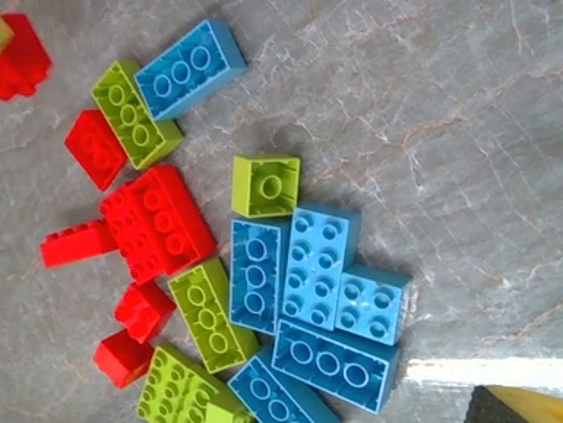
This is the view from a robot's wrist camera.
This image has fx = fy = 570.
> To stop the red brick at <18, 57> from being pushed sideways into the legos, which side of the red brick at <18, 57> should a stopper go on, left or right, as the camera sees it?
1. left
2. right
2. right
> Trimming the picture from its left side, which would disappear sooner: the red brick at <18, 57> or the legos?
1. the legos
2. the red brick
2. the red brick
